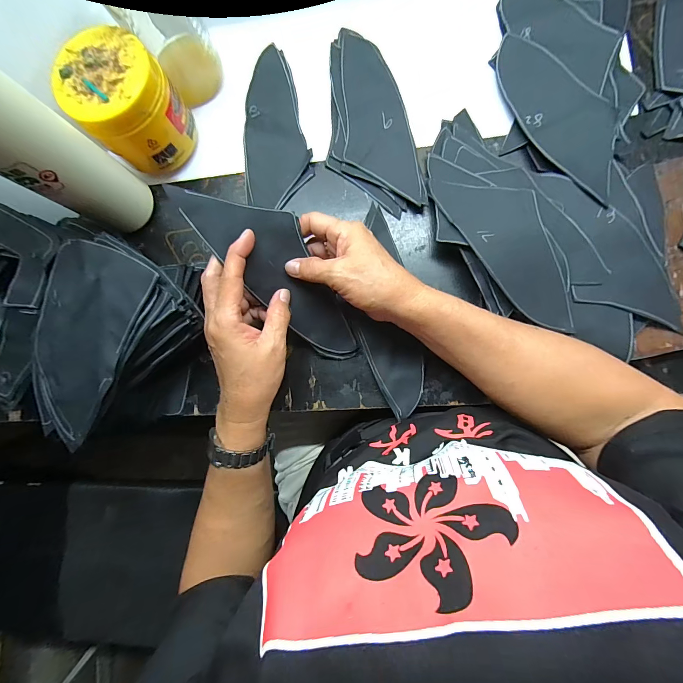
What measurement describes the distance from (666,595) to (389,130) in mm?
403

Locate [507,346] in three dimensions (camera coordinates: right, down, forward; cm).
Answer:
(13.6, 0.4, 26.5)

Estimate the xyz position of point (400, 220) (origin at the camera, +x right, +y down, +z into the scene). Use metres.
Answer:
(0.063, -0.130, 0.348)

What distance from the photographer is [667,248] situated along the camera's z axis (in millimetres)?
300

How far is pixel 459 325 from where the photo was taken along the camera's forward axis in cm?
26.4

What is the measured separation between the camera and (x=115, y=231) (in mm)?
348

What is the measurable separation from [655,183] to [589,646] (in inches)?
14.74

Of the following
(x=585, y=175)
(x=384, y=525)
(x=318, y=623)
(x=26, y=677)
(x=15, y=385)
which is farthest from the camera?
(x=26, y=677)

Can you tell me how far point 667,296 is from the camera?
0.290 metres

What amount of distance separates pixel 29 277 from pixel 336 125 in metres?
0.334

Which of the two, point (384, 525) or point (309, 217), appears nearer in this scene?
point (384, 525)

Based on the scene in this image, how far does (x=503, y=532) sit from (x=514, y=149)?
358mm

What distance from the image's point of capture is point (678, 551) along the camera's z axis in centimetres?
14.8

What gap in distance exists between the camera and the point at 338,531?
0.677ft

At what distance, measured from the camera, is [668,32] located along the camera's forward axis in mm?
322

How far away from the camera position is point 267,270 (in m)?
0.301

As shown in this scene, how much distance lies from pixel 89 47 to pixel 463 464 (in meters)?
0.467

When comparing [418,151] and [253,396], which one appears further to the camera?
[418,151]

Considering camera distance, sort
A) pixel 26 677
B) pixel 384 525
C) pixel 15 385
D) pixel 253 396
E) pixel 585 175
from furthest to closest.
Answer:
pixel 26 677, pixel 15 385, pixel 585 175, pixel 253 396, pixel 384 525

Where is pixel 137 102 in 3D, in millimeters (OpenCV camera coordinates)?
(-181, -212, 287)

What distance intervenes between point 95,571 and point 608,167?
967mm

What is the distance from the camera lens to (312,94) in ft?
1.179
